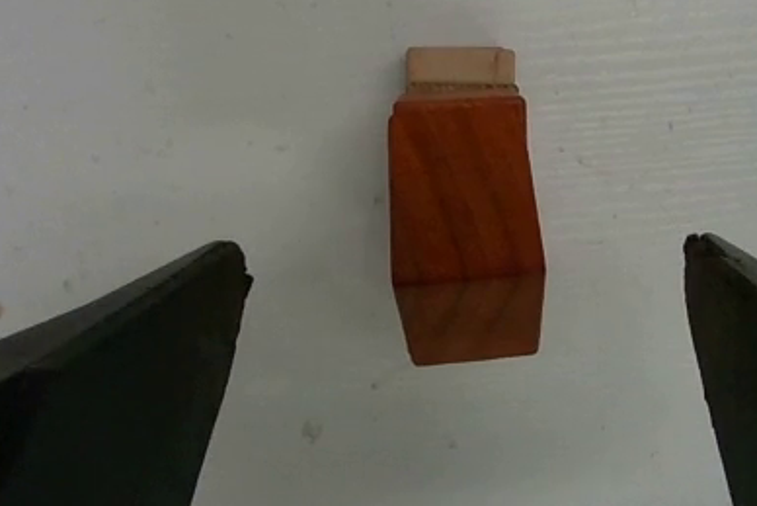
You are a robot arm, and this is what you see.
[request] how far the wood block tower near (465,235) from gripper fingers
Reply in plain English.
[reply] The gap between the jaw tips and the wood block tower near (465,235) is about 17 mm.
